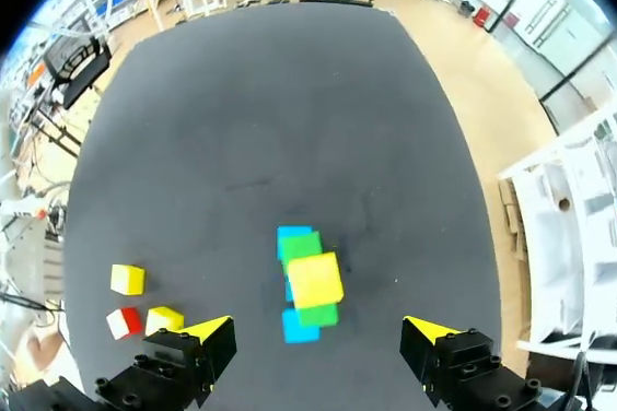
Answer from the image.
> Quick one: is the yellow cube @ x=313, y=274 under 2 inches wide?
yes
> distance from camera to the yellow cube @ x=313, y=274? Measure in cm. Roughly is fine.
~15 centimeters
